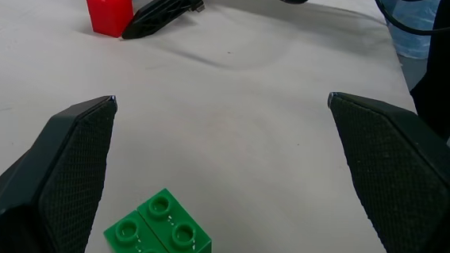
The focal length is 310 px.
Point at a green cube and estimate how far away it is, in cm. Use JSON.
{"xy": [182, 237], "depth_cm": 12.1}
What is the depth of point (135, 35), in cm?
30.8
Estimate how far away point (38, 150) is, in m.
0.065
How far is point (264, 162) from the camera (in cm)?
19.3
